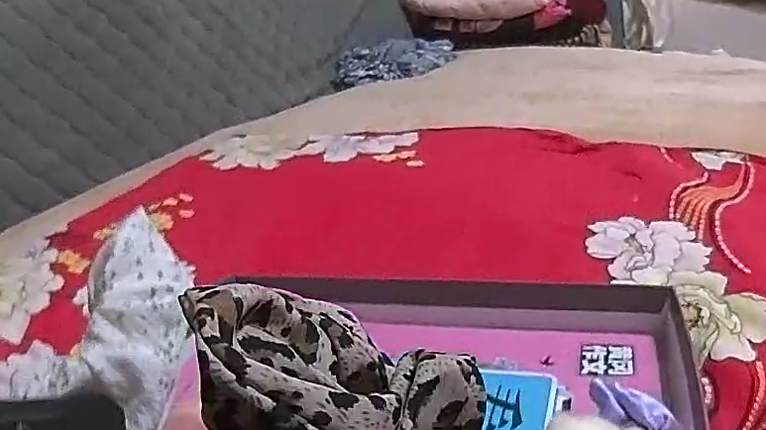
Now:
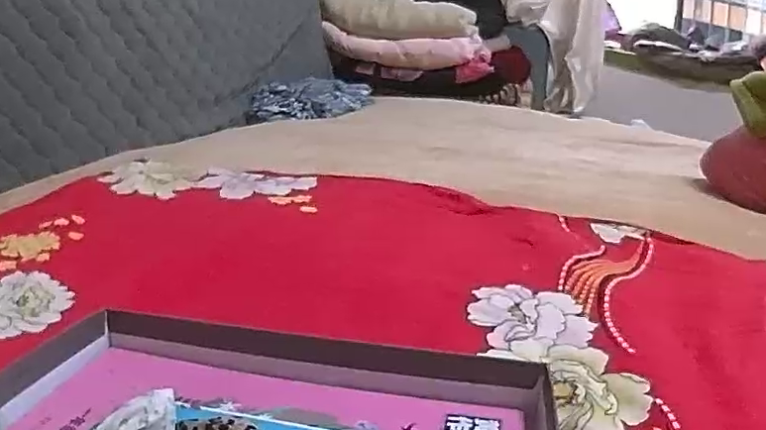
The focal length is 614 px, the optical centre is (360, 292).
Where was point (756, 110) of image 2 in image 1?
out of view
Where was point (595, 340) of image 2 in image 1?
[711, 263]
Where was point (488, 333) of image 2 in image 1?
[608, 265]
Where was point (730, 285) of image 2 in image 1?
out of view
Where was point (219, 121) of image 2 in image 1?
[308, 91]
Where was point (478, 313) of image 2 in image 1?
[596, 246]
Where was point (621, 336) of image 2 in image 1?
[736, 257]
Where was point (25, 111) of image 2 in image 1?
[114, 103]
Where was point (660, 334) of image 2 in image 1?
out of view
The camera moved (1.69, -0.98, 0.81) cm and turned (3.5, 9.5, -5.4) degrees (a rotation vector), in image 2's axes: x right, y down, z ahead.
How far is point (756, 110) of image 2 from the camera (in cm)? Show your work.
Same point in image 1: out of view, so can't triangulate
Depth by eye ≈ 83.1 cm
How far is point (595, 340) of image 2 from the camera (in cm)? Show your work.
Same point in image 1: (711, 263)
Lens distortion: too large to triangulate
Depth by eye ≈ 42.7 cm
